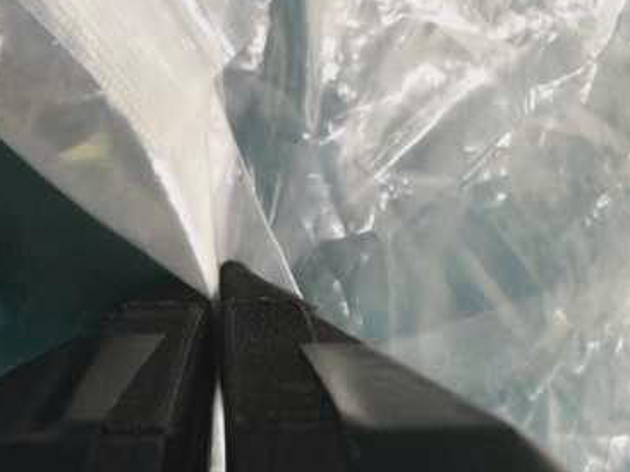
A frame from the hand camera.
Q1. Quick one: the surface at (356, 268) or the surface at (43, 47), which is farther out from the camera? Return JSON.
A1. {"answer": "surface at (356, 268)"}

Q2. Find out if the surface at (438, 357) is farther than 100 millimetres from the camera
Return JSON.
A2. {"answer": true}

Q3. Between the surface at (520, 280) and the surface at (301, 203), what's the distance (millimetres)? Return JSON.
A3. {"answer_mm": 44}

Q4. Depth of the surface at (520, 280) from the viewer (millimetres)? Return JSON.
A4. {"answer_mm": 188}

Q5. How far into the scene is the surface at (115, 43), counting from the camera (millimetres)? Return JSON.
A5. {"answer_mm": 148}

